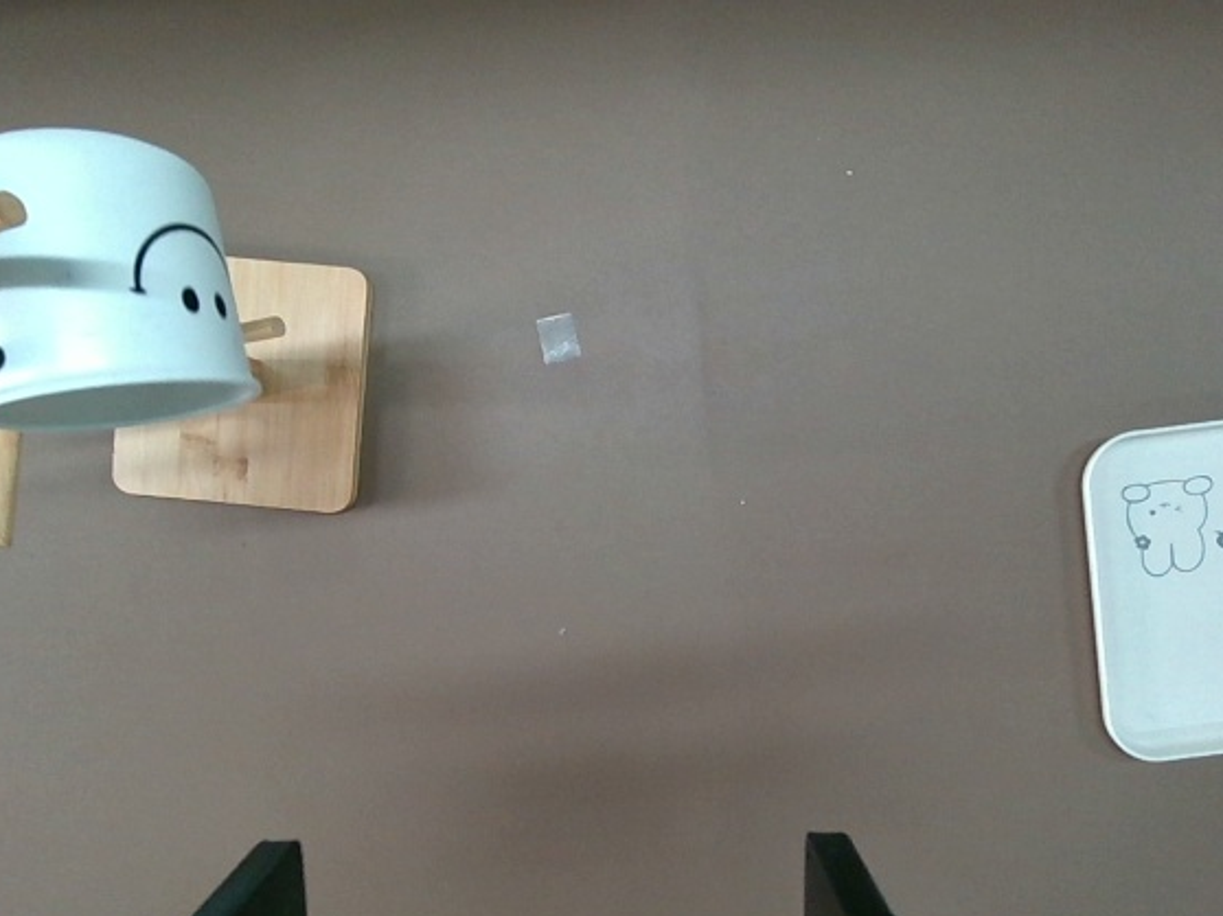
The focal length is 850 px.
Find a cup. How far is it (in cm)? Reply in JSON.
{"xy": [97, 307], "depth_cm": 28.0}
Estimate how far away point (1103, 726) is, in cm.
56.4
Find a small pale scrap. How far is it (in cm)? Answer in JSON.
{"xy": [555, 329], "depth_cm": 55.6}
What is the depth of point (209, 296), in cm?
31.1
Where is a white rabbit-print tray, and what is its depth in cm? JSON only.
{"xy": [1199, 505], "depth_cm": 55.4}
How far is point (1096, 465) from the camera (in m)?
0.553
